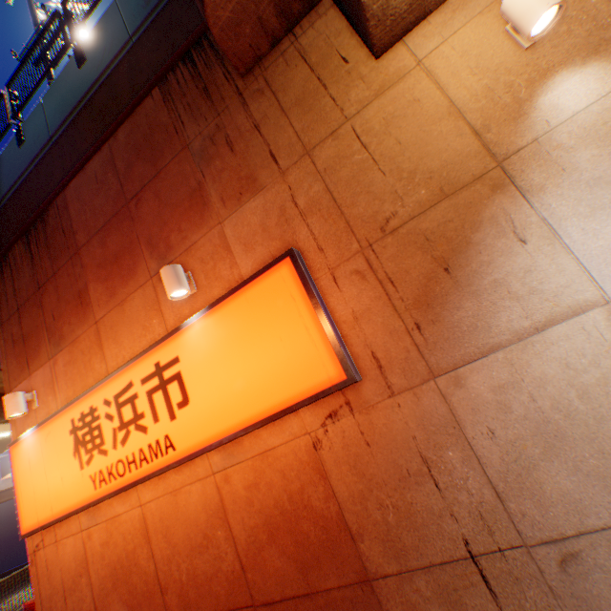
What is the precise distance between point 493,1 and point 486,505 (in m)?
4.83

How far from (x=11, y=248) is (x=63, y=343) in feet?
11.7

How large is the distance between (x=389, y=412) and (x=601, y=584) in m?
1.91

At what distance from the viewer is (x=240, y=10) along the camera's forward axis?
12.4 feet

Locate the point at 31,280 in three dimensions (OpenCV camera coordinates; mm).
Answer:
(-5704, -528, 6371)

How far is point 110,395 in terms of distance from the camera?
4.68 meters

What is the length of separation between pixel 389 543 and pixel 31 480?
6.14 m

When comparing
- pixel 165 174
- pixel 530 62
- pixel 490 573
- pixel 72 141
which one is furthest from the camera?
pixel 72 141

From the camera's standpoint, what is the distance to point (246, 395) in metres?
3.63

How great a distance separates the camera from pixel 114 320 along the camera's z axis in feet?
16.8

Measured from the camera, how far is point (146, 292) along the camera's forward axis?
4836 millimetres

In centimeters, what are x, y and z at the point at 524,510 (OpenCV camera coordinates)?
(185, 173, 258)

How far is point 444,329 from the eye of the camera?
2967mm

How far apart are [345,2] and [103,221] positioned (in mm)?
4946

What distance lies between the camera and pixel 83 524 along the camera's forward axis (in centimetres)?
495

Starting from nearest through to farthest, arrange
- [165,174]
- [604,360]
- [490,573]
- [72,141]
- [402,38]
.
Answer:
[604,360] → [490,573] → [402,38] → [165,174] → [72,141]

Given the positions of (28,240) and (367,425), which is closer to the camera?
(367,425)

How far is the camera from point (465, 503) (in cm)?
276

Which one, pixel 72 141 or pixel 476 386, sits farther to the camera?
pixel 72 141

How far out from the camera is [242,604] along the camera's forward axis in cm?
361

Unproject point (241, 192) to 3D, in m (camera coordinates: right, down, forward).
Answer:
(-0.89, -1.56, 4.21)

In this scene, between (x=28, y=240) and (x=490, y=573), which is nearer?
(x=490, y=573)

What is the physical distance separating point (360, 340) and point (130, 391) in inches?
138
